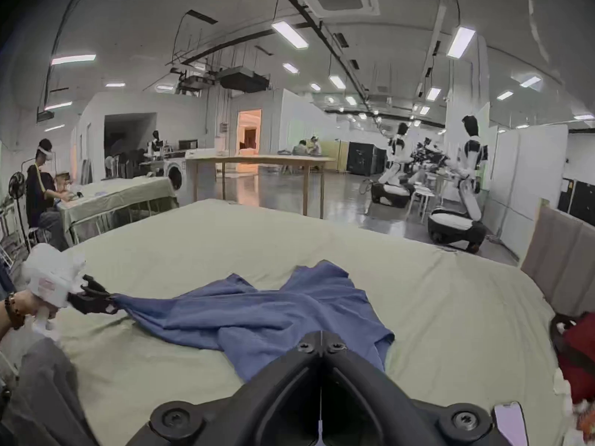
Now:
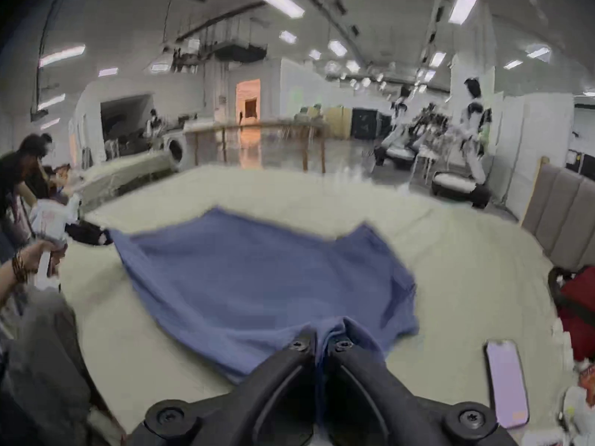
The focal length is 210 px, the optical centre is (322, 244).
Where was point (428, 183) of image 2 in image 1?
[424, 221]
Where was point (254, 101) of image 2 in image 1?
[253, 130]
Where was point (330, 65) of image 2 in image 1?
[329, 98]
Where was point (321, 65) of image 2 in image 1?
[320, 98]
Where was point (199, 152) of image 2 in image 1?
[198, 178]
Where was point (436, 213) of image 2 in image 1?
[441, 264]
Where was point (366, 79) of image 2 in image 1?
[363, 114]
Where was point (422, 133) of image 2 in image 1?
[418, 169]
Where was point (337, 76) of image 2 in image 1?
[336, 110]
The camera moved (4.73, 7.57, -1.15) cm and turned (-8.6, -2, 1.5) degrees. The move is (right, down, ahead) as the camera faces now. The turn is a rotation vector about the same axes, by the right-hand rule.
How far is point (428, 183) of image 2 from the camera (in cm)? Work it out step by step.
Match in image 1: (424, 221)
Lens distortion: too large to triangulate
Depth ≈ 284.7 cm
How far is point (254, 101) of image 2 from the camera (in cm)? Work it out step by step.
Match in image 1: (253, 130)
Lens distortion: too large to triangulate
Depth ≈ 622.2 cm
